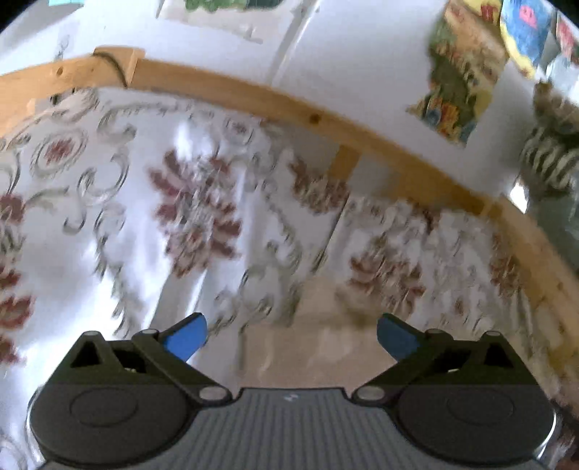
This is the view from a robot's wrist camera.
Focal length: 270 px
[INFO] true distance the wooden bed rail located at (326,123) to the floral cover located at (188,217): 35.9 cm
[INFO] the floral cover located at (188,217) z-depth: 28.8 cm
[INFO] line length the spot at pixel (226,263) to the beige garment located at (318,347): 14.9 cm
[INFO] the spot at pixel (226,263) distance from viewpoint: 32.3 cm
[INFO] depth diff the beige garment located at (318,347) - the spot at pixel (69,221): 9.0 cm
